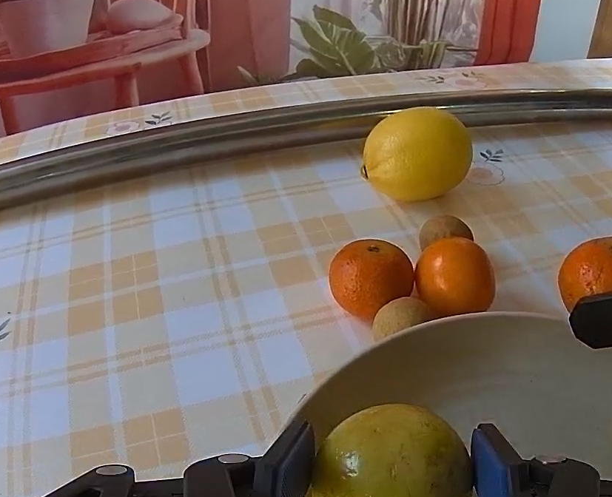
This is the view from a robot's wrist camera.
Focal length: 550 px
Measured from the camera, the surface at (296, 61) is 0.760m away.
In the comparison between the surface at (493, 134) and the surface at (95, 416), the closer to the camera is the surface at (95, 416).
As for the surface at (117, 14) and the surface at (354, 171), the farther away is the surface at (117, 14).
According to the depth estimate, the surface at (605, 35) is 0.633m from the camera.
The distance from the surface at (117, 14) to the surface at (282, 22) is 0.224m.
